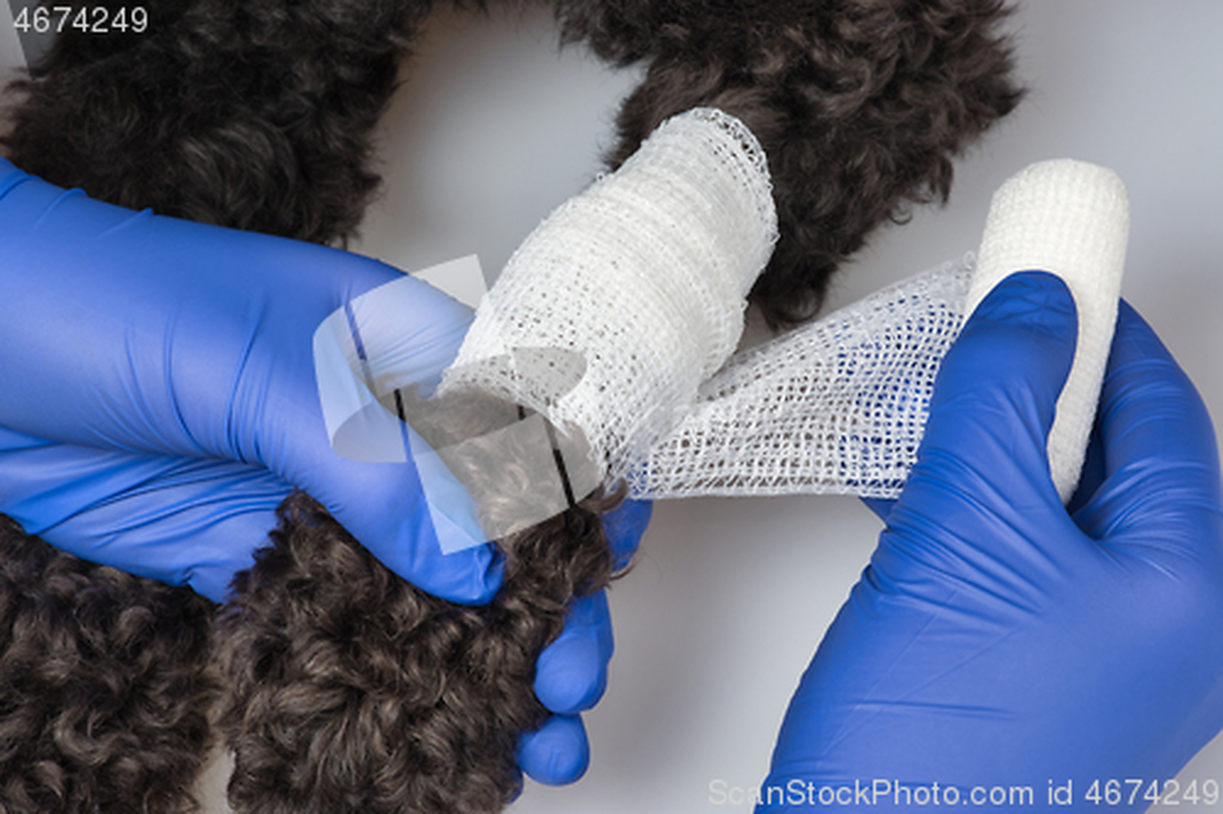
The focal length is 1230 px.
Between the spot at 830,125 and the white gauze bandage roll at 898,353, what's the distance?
4.8 centimeters

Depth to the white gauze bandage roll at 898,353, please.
24.6 centimeters

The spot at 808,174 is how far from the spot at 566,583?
9.8 centimeters

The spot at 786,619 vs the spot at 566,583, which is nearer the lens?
the spot at 566,583

